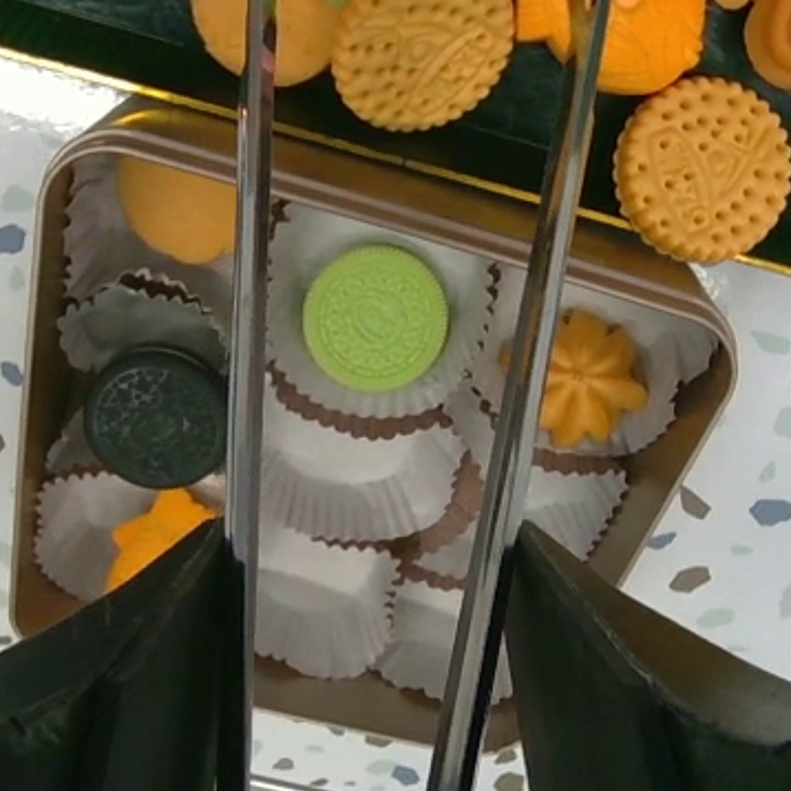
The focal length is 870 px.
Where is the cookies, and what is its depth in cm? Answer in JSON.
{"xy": [420, 36], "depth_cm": 21.2}
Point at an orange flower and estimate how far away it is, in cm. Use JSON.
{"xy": [593, 381], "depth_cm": 26.5}
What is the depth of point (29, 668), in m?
0.083
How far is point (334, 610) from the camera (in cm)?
33.2
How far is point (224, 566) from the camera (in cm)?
12.6
